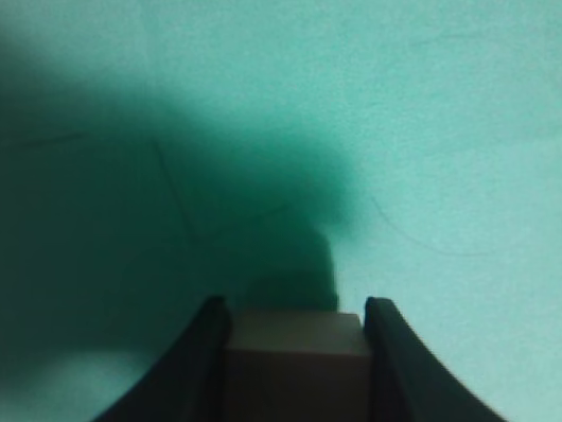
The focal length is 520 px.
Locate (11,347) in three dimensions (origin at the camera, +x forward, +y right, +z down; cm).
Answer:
(12.8, -6.4, 3.2)

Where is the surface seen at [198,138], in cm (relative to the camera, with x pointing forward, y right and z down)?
(12.8, -2.0, -1.8)

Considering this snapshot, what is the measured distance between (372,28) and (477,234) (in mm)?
63

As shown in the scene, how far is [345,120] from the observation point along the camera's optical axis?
0.13m

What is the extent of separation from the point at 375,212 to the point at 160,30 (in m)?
0.07

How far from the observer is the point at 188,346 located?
3.73 inches

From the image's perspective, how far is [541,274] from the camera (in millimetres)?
148

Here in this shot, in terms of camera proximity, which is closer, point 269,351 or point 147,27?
point 269,351

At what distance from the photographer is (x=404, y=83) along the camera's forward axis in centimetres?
13.3

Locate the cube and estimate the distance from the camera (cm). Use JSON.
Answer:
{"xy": [294, 373], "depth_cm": 10.1}

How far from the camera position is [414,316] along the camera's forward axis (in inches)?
5.65

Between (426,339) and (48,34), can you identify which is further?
(426,339)

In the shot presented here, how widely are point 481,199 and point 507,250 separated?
1.7 centimetres

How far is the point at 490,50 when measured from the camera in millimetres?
135

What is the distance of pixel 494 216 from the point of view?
0.14m

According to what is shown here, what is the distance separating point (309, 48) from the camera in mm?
128

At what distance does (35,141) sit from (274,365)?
2.94 inches
